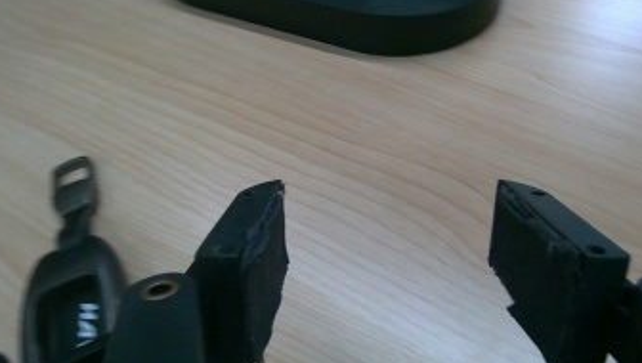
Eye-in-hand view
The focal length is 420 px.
[INFO] pixel (18, 16) z distance from camera: 14 in
[INFO] estimated depth of pixel (218, 325): 3 in
[INFO] closer: pixel (295, 304) or pixel (96, 83): pixel (295, 304)
[INFO] pixel (516, 62) camera distance: 10 in
[INFO] range pixel (8, 170) to pixel (295, 304): 8 in
